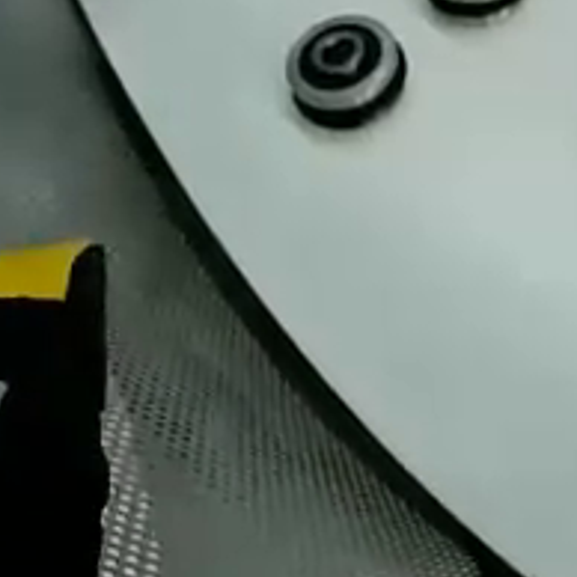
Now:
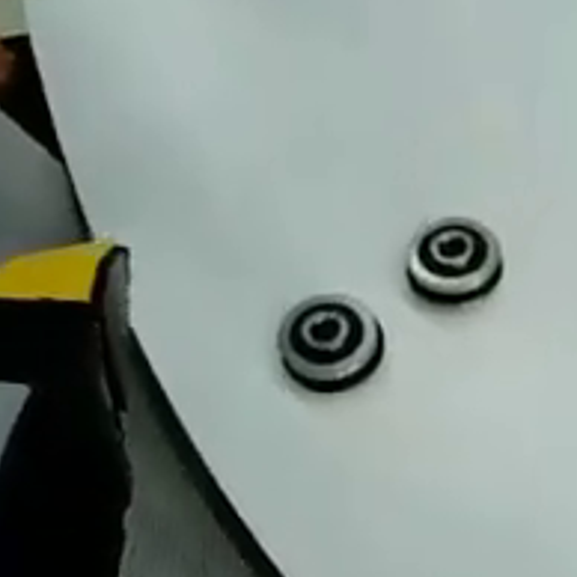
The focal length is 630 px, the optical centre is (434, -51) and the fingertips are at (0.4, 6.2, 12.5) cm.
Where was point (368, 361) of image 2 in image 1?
[387, 84]
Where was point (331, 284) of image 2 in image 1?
[341, 8]
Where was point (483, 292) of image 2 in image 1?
[508, 3]
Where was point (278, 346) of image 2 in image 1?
[286, 78]
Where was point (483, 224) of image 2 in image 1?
out of view
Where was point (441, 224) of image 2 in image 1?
out of view
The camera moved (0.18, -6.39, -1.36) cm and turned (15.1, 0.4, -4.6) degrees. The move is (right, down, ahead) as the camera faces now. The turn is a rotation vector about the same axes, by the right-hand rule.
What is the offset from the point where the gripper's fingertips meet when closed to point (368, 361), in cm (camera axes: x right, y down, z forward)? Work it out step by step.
Same point in image 1: (387, 84)
Lens distortion: too large to triangulate
Estimated depth ≈ 21.2 cm
Right of the camera ≈ -2.6 cm
Down from the camera ≈ 16.5 cm
From the fingertips = (right, down, depth) - fingertips = (-2.6, 16.5, 21.2) - (0.4, 6.2, 12.5) = (-3.0, 10.3, 8.7) cm
Between the fingers? no
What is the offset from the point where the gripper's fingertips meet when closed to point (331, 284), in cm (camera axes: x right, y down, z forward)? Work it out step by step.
Same point in image 1: (341, 8)
Lens distortion: too large to triangulate
Estimated depth ≈ 26.4 cm
Right of the camera ≈ -4.8 cm
Down from the camera ≈ 15.7 cm
From the fingertips = (right, down, depth) - fingertips = (-4.8, 15.7, 26.4) - (0.4, 6.2, 12.5) = (-5.2, 9.5, 13.9) cm
Between the fingers? no
